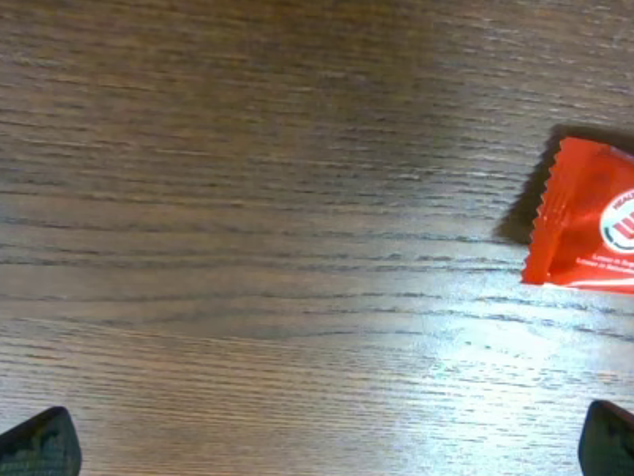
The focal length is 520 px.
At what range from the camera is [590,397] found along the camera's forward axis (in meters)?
0.148

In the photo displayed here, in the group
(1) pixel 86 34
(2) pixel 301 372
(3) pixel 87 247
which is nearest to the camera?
(1) pixel 86 34

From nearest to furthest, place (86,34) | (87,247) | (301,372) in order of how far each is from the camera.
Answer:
(86,34)
(87,247)
(301,372)

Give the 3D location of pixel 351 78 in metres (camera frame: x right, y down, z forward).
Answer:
(0.007, -0.032, 0.102)

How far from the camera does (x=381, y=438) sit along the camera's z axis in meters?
0.152

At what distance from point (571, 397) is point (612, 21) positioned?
104 millimetres

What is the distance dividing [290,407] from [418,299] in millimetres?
49

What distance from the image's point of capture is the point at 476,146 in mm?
110

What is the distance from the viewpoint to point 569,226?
112mm

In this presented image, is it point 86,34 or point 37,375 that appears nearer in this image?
point 86,34

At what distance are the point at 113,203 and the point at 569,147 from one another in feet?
0.324

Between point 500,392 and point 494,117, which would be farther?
point 500,392

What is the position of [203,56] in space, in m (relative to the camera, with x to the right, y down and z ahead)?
(-0.022, -0.035, 0.099)

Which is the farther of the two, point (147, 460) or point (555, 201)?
point (147, 460)

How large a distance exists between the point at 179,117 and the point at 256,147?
0.016 m

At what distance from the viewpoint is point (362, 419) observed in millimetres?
148

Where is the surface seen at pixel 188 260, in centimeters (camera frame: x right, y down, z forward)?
(-3.0, 0.5, 12.0)

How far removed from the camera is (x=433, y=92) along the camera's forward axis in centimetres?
10.4

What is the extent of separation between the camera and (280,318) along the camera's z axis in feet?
0.423

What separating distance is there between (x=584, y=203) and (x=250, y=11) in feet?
0.261

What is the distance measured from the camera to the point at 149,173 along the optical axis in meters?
0.110

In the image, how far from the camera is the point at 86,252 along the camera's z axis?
0.118 metres
